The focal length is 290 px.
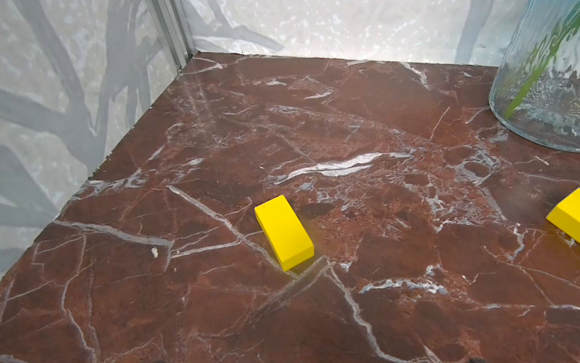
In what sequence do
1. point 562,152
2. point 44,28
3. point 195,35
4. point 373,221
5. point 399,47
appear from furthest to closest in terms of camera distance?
1. point 195,35
2. point 399,47
3. point 44,28
4. point 562,152
5. point 373,221

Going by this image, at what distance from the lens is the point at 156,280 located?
205 mm

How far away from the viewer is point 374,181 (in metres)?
0.245

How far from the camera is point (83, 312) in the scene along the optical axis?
0.195 meters

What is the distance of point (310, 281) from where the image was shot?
192 millimetres

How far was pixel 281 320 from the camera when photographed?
0.577 ft

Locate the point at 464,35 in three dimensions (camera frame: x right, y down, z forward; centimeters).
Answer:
(21.5, -16.6, 35.6)

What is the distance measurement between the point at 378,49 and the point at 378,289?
32.3cm

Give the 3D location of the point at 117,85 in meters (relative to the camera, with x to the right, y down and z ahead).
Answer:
(-0.202, -0.104, 0.379)

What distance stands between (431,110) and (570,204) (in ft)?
0.492

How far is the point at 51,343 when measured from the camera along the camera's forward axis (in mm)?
184

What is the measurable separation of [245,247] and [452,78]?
0.992 feet

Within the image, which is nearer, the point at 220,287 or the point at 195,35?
the point at 220,287

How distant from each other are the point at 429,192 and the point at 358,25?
252mm

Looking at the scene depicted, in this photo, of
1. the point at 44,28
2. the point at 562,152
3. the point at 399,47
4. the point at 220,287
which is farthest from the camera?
the point at 399,47

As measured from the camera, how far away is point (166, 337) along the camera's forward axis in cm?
17.8

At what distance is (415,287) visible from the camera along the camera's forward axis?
17.9 cm

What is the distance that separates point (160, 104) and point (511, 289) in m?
0.374

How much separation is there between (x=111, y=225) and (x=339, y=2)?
33.6 cm

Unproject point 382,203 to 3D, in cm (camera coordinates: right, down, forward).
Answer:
(7.5, 1.7, 22.8)

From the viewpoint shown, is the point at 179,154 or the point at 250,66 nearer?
the point at 179,154

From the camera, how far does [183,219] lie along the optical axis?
23.9cm

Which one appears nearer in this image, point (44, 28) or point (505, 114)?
point (505, 114)
